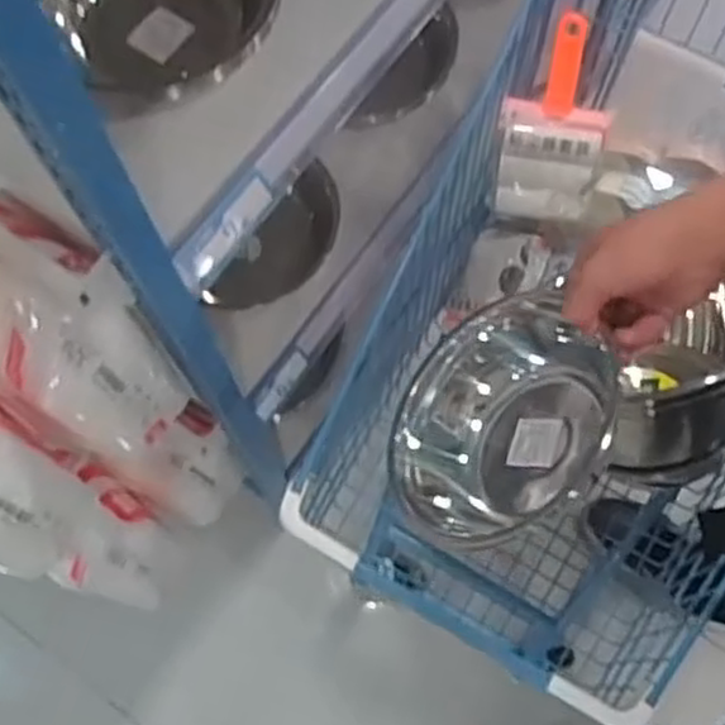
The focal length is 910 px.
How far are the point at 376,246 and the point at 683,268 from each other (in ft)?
1.831

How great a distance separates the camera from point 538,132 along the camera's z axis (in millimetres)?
904

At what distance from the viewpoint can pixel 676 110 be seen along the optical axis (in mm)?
962

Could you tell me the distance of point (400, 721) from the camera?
4.393 feet

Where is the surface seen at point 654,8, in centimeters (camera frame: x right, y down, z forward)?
(29.8, -36.1, 90.1)

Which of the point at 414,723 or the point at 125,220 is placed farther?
the point at 414,723

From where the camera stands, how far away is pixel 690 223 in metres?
0.564

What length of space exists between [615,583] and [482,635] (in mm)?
162

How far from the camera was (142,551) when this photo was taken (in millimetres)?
1007

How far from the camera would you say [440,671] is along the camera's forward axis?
52.58 inches

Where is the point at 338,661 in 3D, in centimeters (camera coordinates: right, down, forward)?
(-3.3, 43.5, 134.5)

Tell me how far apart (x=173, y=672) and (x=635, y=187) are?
984 millimetres

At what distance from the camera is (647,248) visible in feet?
1.910

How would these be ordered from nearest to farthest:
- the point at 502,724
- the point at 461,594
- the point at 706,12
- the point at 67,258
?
the point at 67,258, the point at 706,12, the point at 461,594, the point at 502,724

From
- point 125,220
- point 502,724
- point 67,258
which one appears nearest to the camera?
point 125,220

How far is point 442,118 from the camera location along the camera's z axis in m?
1.118

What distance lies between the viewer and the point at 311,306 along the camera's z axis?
1066 mm

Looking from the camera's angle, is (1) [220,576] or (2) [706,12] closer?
(2) [706,12]

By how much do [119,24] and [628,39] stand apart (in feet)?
1.706

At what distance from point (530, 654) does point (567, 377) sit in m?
0.388

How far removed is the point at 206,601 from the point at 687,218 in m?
1.076

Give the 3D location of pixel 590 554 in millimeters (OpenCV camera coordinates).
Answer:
(258, 217, 1020)

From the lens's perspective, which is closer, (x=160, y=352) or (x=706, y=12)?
(x=160, y=352)
